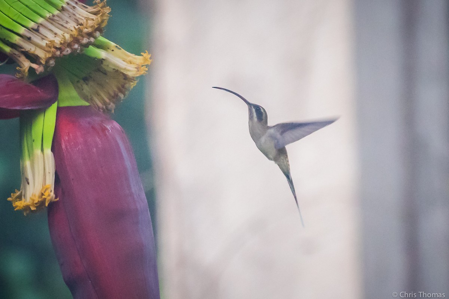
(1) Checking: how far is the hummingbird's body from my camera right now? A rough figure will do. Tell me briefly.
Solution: I'd estimate 0.38 meters.
